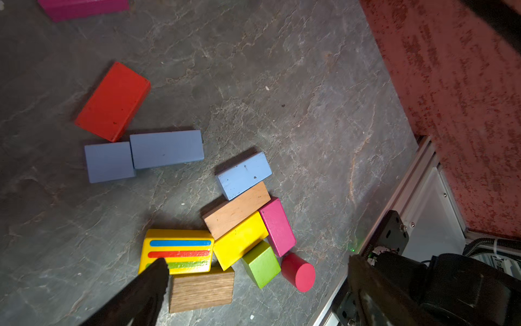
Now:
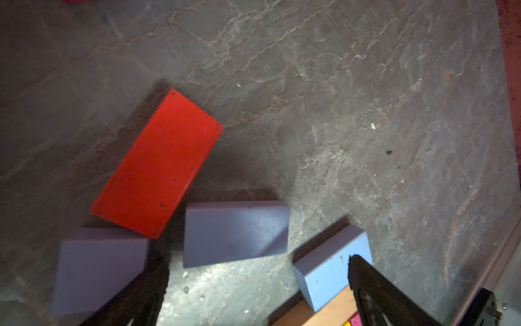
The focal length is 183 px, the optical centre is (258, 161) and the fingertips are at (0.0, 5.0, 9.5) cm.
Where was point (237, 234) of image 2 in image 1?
[167, 147]
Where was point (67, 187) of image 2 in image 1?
[59, 118]
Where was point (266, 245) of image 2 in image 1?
[187, 153]
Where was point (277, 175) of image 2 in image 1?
[196, 117]
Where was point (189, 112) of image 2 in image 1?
[128, 74]
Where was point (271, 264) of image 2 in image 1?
[198, 174]
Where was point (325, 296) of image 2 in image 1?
[236, 190]
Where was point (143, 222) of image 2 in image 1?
[104, 131]
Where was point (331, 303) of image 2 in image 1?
[241, 196]
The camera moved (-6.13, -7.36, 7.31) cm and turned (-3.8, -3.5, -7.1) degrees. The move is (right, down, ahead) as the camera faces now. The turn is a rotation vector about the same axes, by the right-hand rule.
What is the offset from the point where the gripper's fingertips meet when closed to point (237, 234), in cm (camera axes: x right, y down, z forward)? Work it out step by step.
Same point in image 1: (167, 147)
Lens distortion: small
With the camera's turn undone = (167, 147) rotated by (3.8, 3.5, 7.1) degrees = (183, 125)
Shift in y = 125 - 234 = -109 px
Pixels from centre = 125 - 161 = -36 px
Depth = (focal length * move down - pixels from centre * move ahead) / shift = (183 * (-7.36) - (-36) * 7.31) / (-109) = (-1346.88 - (-263.16)) / (-109) = -1083.72 / (-109) = 9.9 cm
Right of the camera ~ -1.1 cm
Down from the camera ~ 3.7 cm
Offset = (right, down, depth) - fingertips = (-1.1, 3.7, 9.9) - (0.0, 5.0, 9.5) = (-1.1, -1.3, 0.4) cm
Would the fingertips close on that exact spot? maybe
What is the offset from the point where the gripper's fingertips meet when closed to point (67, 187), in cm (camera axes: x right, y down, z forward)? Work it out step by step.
Same point in image 1: (59, 118)
Lens distortion: small
With the camera's turn undone = (59, 118) rotated by (3.8, 3.5, 7.1) degrees = (85, 85)
Shift in y = 85 - 187 = -102 px
Pixels from centre = 85 - 161 = -76 px
Depth = (focal length * move down - pixels from centre * move ahead) / shift = (183 * (-7.36) - (-76) * 7.31) / (-102) = (-1346.88 - (-555.56)) / (-102) = -791.32 / (-102) = 7.8 cm
Right of the camera = (x - centre x) * depth / focal length = (67 - 258) * 7.8 / 183 = -8.1 cm
Down from the camera = (y - centre y) * depth / focal length = (187 - 161) * 7.8 / 183 = 1.1 cm
Offset = (right, down, depth) - fingertips = (-8.1, 1.1, 7.8) - (0.0, 5.0, 9.5) = (-8.1, -3.9, -1.7) cm
Would the fingertips close on that exact spot? no
